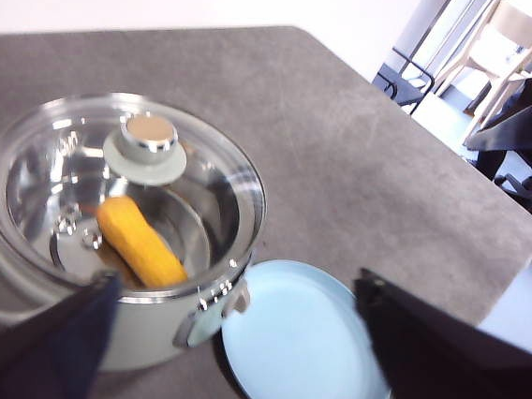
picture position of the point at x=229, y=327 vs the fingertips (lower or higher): Lower.
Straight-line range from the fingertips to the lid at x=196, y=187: 34.7 cm.
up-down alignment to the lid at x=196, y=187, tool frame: 8.3 cm down.
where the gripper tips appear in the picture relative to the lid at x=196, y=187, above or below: Below.
